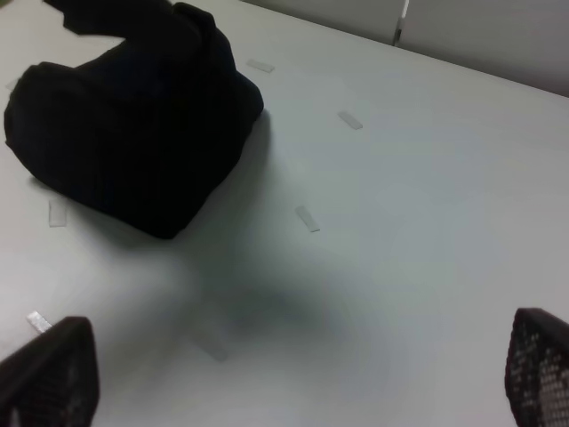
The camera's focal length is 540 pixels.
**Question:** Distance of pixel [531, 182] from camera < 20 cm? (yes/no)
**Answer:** no

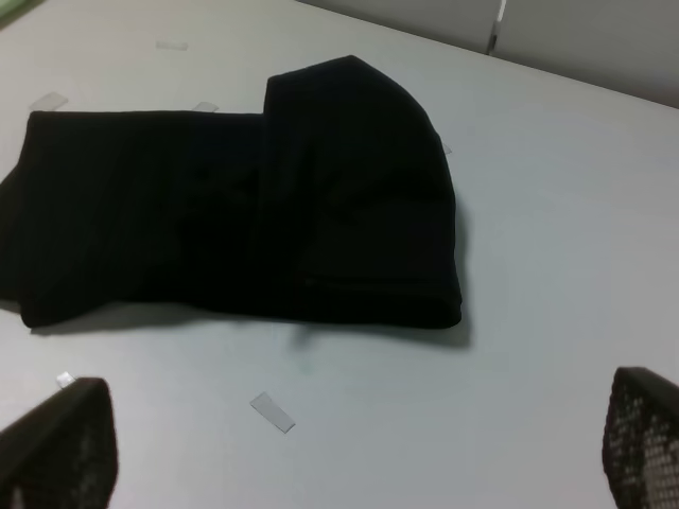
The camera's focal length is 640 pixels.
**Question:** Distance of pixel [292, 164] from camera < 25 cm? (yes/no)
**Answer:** no

